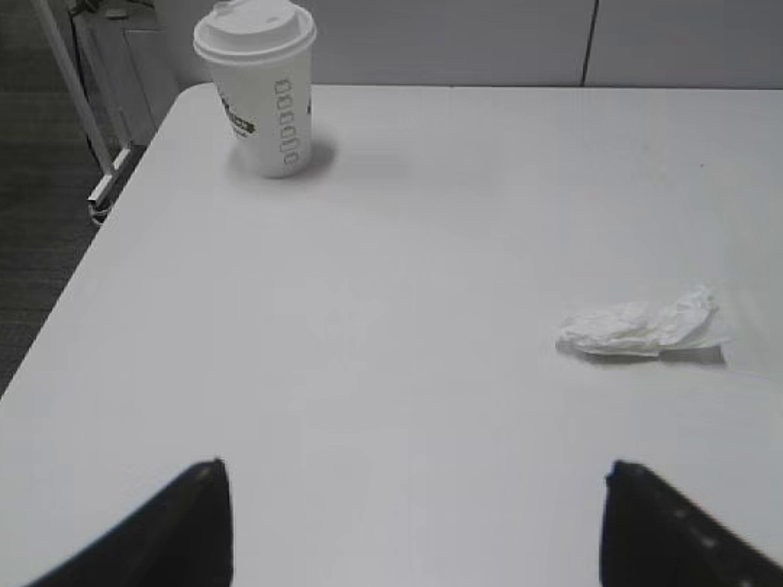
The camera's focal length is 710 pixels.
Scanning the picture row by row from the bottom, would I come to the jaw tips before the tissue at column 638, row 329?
Yes.
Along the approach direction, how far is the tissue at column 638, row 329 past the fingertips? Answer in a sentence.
The axial distance from the jaws to the tissue at column 638, row 329 is 31.4 cm.
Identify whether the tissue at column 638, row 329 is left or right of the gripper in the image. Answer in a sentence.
To grasp the tissue at column 638, row 329, the jaws have to slide right.
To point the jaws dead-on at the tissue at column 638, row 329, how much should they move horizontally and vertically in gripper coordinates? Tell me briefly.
Shift 14.2 cm to the right and 8.4 cm down.
